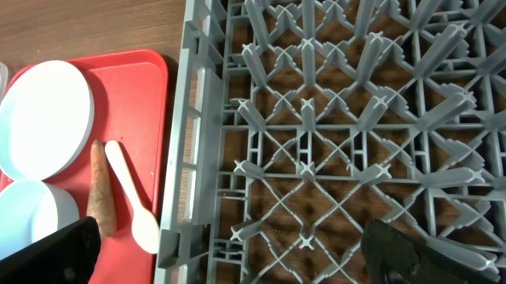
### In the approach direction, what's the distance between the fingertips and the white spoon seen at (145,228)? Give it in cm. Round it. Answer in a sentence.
Depth-wise, along the approach, the white spoon seen at (145,228) lies in front of the fingers by 17 cm.

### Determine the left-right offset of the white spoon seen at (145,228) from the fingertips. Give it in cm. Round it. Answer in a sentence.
The side offset from the fingertips to the white spoon seen at (145,228) works out to 10 cm to the left.

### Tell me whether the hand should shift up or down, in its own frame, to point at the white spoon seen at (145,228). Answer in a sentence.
In the end effector's frame, pointing straight at the white spoon seen at (145,228) requires the gripper to move down.

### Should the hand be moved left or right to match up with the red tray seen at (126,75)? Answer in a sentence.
In this image, the red tray seen at (126,75) sits on the gripper's left.

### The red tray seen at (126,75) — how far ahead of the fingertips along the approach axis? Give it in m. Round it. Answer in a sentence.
To be level with the red tray seen at (126,75), the gripper must still advance 0.32 m.

